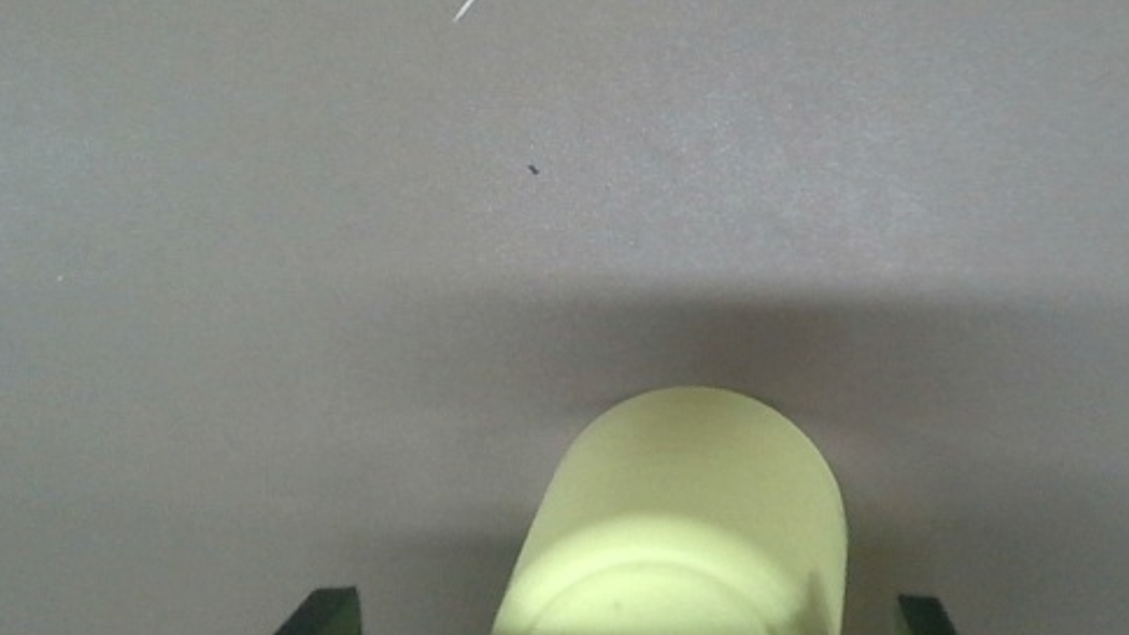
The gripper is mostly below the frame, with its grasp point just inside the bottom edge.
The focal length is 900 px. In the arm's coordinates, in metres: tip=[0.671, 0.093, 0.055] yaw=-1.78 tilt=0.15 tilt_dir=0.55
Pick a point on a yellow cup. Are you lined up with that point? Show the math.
Yellow cup: at (666, 633)
Spot straight below the gripper: (635, 617)
Gap right in the picture ≈ 0.009 m
Gap up in the picture ≈ 0.007 m
Picture right, in the arm's axes = (cos(yaw), sin(yaw)) = (cos(-1.78), sin(-1.78)) = (-0.208, -0.978)
Picture up, in the arm's axes = (-sin(yaw), cos(yaw)) = (0.978, -0.208)
Move = gap right × picture right + gap up × picture up = 0.009 × (-0.208, -0.978) + 0.007 × (0.978, -0.208) = (0.005, -0.010) m
New position = tip + move = (0.671, 0.093) + (0.005, -0.010) = (0.676, 0.083) m
Distance to move = √(0.005² + (-0.010)²) = 0.011 m
Lined up (within 0.02 m)? 0.011 < 0.02, so yes
